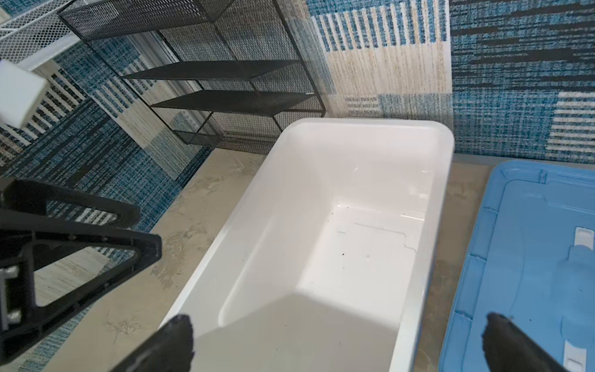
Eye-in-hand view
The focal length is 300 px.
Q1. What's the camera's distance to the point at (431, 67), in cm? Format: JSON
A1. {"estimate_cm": 43.2}

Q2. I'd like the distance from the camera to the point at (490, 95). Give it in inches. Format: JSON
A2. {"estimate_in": 16.3}

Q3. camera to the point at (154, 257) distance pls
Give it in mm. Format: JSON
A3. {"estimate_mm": 206}

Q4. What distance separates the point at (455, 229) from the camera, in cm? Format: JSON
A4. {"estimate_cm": 42.2}

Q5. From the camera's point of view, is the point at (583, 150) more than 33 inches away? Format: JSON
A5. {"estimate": false}

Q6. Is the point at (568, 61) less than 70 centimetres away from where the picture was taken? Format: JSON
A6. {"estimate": true}

